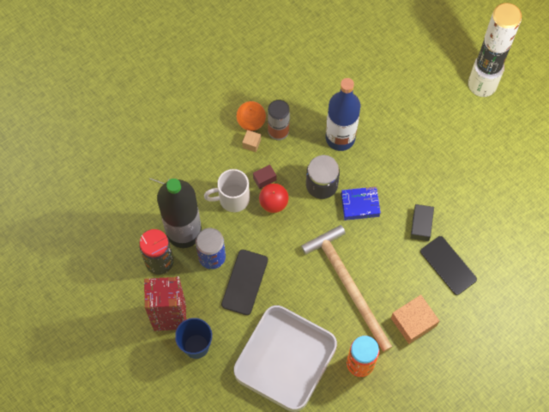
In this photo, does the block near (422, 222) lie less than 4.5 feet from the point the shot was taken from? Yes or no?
No
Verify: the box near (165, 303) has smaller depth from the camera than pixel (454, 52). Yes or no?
Yes
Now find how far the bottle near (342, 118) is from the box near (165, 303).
2.0 feet
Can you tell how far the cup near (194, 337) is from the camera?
Looks like 9.0 feet.
